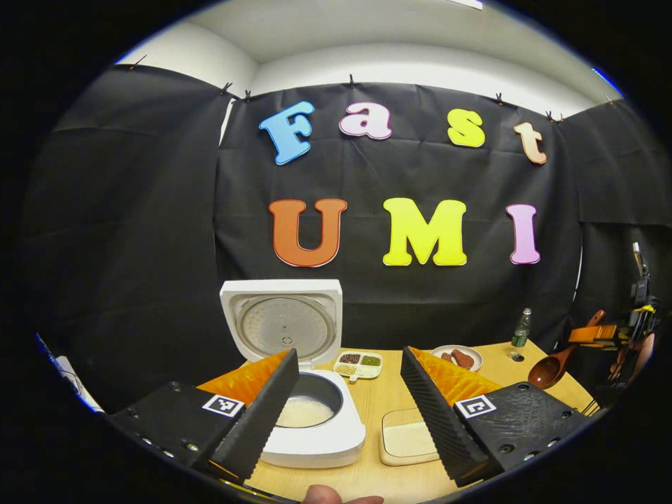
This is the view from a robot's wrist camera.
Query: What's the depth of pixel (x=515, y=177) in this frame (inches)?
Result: 25.1 inches
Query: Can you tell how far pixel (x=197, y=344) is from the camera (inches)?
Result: 27.5 inches
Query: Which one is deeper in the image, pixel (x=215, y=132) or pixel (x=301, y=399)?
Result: Pixel (x=215, y=132)
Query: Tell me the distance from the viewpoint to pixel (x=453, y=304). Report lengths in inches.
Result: 29.9 inches
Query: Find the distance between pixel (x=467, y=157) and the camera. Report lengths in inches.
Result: 27.9 inches
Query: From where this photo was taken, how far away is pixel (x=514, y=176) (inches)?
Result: 25.1 inches
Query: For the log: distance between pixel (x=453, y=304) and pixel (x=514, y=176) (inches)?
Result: 25.8 inches
